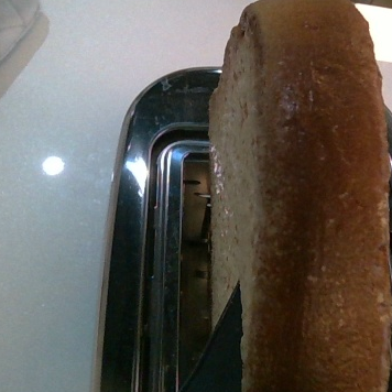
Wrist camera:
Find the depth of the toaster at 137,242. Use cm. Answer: 19.3 centimetres.
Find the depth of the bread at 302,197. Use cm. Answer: 5.9 centimetres.
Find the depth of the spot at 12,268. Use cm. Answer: 37.6 centimetres.
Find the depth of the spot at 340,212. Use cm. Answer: 5.9 centimetres.
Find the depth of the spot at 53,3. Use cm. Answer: 48.8 centimetres.
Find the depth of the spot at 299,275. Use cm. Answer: 5.8 centimetres.
